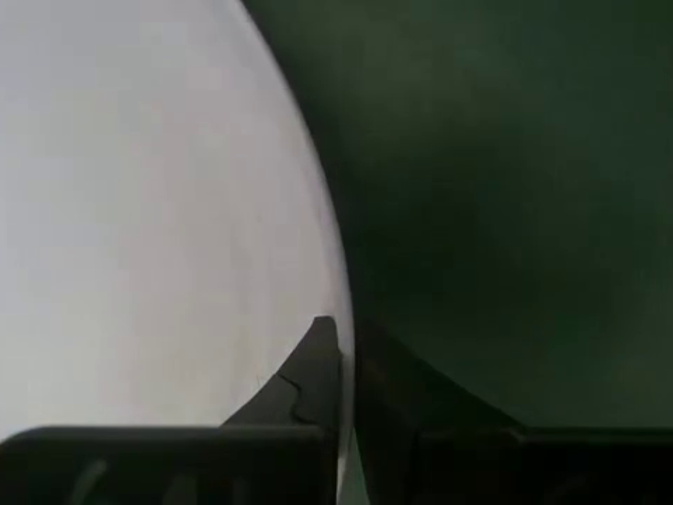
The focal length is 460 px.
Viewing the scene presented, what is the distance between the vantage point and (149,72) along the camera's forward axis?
13.3 cm

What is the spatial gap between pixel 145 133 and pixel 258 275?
58mm

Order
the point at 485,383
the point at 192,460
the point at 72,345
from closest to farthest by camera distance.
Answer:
the point at 192,460 < the point at 485,383 < the point at 72,345

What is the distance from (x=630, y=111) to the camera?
117 millimetres

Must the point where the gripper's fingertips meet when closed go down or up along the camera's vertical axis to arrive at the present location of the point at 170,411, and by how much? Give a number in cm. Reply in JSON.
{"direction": "down", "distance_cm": 3.6}

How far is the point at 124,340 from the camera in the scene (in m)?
0.154

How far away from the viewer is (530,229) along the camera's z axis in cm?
12.7

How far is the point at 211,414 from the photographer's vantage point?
0.487 ft

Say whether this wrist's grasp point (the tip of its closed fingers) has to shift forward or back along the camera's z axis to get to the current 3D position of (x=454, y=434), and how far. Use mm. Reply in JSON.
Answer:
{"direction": "back", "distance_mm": 56}

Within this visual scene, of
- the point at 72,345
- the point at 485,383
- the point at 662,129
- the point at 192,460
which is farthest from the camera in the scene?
the point at 72,345

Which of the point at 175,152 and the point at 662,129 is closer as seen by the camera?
the point at 662,129

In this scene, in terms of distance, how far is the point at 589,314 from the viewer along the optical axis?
0.410 feet

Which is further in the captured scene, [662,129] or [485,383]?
[485,383]

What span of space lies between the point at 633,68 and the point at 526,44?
0.025 meters

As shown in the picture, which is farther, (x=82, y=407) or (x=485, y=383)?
(x=82, y=407)

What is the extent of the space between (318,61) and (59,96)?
0.289 ft

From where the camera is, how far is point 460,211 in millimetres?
130

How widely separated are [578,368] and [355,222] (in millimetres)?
72

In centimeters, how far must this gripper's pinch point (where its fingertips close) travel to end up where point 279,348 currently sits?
3.4

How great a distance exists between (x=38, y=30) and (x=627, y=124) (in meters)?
0.174

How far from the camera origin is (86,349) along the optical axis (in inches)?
6.27

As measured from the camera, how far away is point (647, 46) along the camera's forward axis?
0.114 m

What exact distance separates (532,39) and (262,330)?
10.8 cm

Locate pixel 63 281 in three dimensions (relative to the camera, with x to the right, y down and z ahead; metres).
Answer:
(-0.099, 0.010, 0.157)

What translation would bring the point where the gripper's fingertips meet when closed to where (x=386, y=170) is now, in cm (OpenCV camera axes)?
(1.3, -4.3, 2.3)

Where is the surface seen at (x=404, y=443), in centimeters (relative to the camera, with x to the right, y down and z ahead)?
(0.9, 2.7, 6.4)

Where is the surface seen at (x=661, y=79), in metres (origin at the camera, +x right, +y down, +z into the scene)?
(0.077, -0.041, 0.114)
